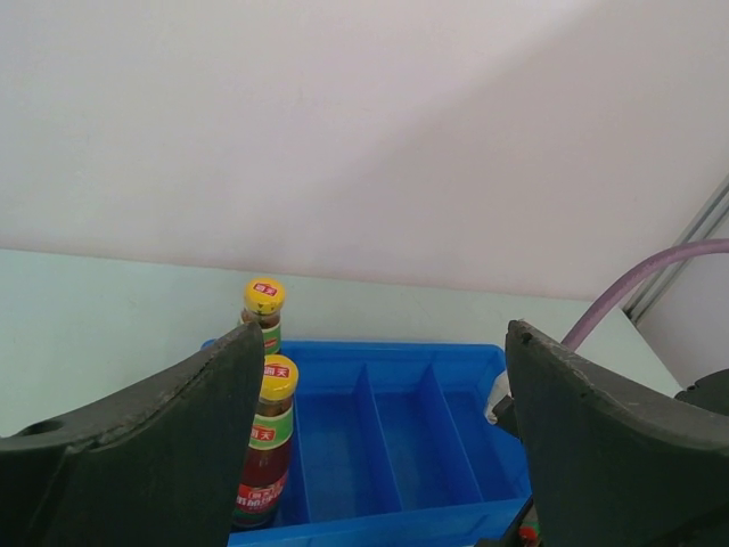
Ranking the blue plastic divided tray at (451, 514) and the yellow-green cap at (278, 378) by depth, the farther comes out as the blue plastic divided tray.
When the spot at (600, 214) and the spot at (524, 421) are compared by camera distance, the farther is the spot at (600, 214).
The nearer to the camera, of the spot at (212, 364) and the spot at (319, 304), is the spot at (212, 364).
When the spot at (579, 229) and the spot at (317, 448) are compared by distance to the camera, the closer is the spot at (317, 448).
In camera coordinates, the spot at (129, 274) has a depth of 0.65 m.
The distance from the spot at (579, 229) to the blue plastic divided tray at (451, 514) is 0.54 m.
